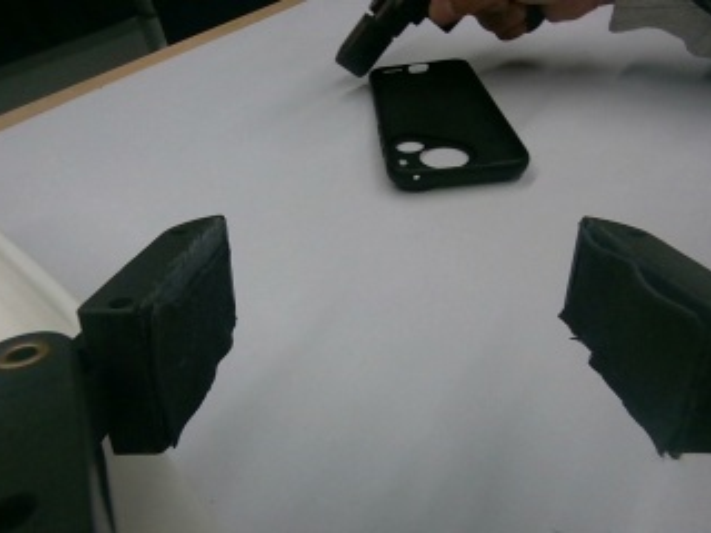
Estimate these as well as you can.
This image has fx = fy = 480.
[request] i need the depth for the phone seen at (443, 123)
Reply in plain English.
[reply] Looks like 31.6 centimeters.
[request] Say how far the phone seen at (443, 123) is from pixel (523, 276). Reply in plain English.
[reply] The distance is about 14.6 centimeters.
[request] Order pixel (647, 169) and pixel (452, 276) by distance to the camera: which is closest? Reply in plain English.
[reply] That would be pixel (452, 276).
[request] Need depth of pixel (81, 287) from the camera. Reply in plain English.
[reply] Roughly 23.5 centimeters from the viewpoint.
[request] How much distance separates the camera from pixel (314, 498)? Reply in plain English.
[reply] Depth: 15.0 centimeters.
